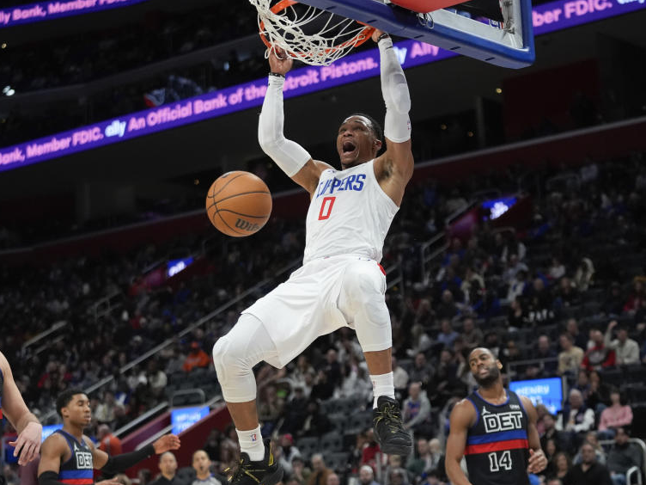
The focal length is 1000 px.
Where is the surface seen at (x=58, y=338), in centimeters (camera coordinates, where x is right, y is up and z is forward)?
(-642, -233, 2423)

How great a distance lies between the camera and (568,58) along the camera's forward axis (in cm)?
2203

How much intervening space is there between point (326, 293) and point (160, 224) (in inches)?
880

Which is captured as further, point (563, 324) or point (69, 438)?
point (563, 324)

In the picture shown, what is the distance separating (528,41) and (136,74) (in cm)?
2265

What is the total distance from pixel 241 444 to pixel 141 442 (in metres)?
13.0

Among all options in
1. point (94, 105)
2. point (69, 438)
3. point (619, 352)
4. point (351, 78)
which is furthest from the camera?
point (94, 105)

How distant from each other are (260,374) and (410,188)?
23.4 ft

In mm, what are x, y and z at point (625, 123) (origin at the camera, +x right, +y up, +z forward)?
(6015, 2364, 20017)

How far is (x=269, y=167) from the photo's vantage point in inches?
1061

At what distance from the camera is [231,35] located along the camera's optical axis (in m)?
25.6

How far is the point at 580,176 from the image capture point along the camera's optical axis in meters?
18.9

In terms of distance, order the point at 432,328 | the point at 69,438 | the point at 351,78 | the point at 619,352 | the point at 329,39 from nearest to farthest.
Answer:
1. the point at 329,39
2. the point at 69,438
3. the point at 619,352
4. the point at 432,328
5. the point at 351,78

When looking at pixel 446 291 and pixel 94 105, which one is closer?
pixel 446 291

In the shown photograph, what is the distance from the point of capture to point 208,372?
60.1 feet

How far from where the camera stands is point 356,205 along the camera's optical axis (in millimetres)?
5555

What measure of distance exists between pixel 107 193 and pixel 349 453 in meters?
18.4

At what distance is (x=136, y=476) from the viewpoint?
16673 millimetres

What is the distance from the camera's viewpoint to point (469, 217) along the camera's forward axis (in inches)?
787

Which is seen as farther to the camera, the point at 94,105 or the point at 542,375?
the point at 94,105

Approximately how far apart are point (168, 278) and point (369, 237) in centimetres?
2062

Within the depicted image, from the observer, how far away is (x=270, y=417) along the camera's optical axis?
1555 centimetres

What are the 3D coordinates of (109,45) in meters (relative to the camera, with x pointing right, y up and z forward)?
(-6.24, 5.76, 29.15)
